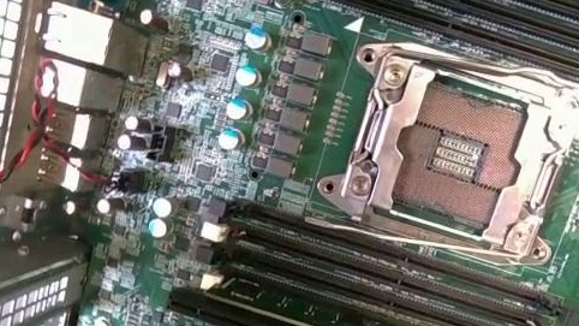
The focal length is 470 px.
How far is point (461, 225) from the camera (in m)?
0.199
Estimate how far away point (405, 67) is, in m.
0.187
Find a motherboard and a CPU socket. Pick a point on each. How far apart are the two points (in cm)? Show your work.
Motherboard: at (369, 152), depth ≈ 19.3 cm
CPU socket: at (465, 140), depth ≈ 19.4 cm
Difference in the image plane ≈ 4.0 cm
Depth difference = 19.4 - 19.3 = 0.1 cm
Straight-line distance = √(difference in the image plane² + depth difference²) = √(4.0² + 0.1²) = 4.0 cm
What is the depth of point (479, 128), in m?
0.192
